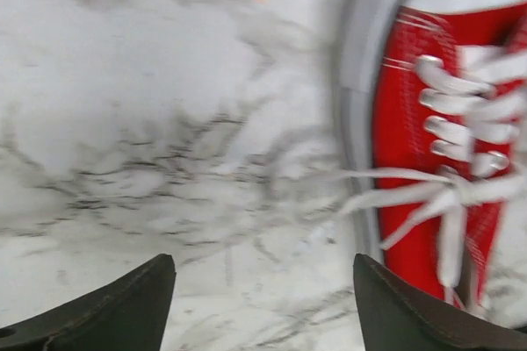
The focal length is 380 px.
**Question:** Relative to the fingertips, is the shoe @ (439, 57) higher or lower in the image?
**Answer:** higher

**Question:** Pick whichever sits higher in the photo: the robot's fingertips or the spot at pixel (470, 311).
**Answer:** the robot's fingertips

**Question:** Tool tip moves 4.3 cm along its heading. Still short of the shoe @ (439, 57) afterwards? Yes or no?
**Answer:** yes

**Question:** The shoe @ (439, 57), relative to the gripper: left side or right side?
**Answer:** right

